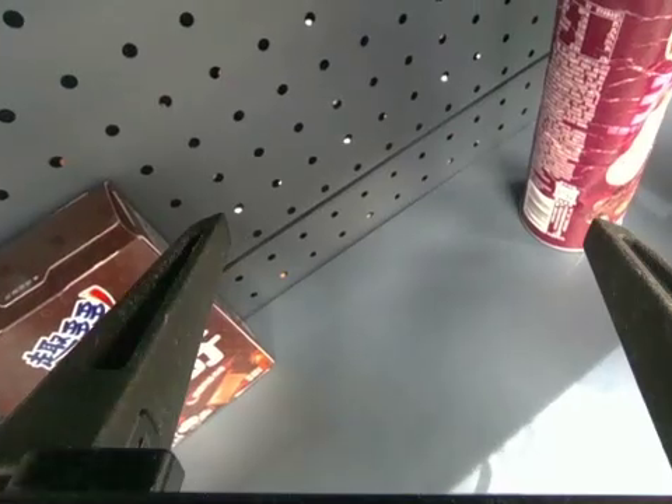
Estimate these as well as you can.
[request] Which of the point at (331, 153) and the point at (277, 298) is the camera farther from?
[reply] point at (277, 298)
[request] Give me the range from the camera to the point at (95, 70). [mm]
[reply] 180
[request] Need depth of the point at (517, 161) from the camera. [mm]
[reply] 342
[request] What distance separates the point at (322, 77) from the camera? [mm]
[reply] 235
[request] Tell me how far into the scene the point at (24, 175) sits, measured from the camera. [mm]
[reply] 190
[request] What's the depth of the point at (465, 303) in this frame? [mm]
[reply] 289
